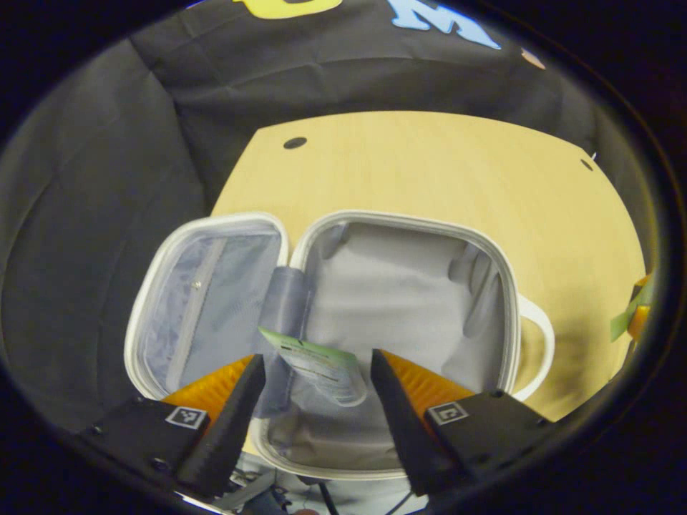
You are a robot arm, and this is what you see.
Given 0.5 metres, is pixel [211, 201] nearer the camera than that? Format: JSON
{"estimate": false}
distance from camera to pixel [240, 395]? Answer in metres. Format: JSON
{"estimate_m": 0.083}
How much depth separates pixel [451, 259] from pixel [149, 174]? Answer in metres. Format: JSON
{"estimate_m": 0.323}
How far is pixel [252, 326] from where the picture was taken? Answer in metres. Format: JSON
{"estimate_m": 0.255}
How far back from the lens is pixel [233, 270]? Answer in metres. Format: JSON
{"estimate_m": 0.304}
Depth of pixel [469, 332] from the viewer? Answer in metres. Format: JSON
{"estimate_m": 0.241}
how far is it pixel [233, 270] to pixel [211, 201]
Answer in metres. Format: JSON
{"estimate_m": 0.940}
